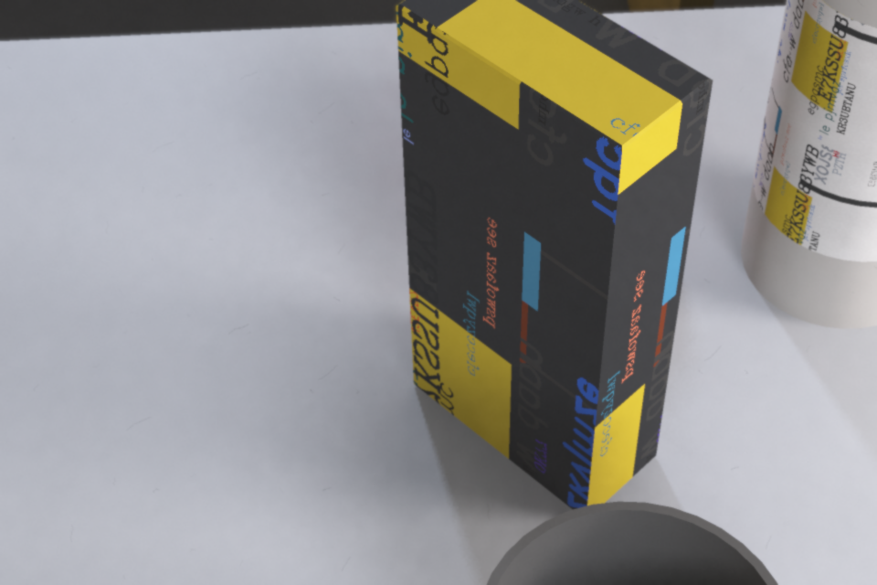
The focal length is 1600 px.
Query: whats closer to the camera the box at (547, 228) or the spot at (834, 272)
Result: the box at (547, 228)
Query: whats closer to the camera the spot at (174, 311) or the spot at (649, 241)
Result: the spot at (649, 241)
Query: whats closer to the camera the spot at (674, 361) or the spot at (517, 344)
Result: the spot at (517, 344)
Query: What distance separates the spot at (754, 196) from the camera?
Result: around 630 mm
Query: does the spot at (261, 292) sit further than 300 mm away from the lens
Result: yes
